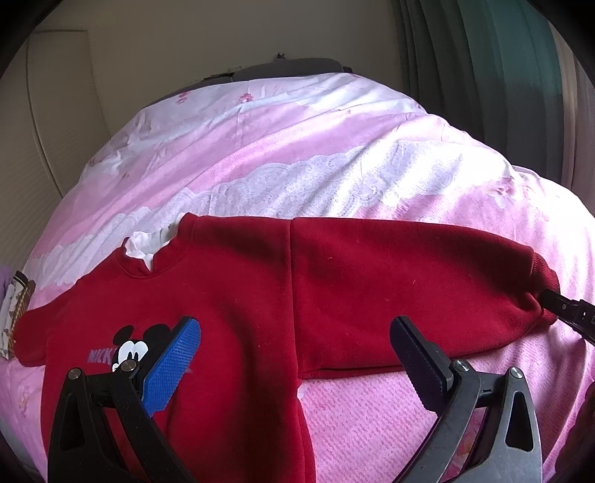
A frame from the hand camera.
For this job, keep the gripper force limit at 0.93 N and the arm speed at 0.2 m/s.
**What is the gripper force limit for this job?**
0.93 N

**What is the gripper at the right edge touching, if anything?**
The cuff of a red sleeve

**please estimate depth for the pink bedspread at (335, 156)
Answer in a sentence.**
Its depth is about 30.3 cm.

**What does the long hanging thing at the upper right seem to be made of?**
Fabric

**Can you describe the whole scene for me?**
A red long-sleeved top with a cartoon mouse face on its front is spread out on a bed with a pink and white cover. Dark gripper parts reach in from the bottom and right edges. Behind the bed are a pale wall and a grey-green curtain.

